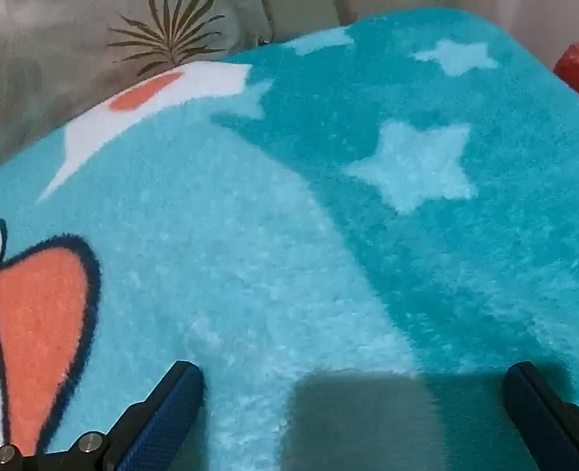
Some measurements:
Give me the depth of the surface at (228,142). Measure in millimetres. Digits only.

189

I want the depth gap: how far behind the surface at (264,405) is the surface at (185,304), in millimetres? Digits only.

27

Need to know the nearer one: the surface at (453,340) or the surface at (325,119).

surface at (453,340)

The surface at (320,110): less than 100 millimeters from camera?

No

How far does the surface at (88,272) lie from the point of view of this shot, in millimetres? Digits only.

163

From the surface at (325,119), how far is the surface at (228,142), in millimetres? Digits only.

54

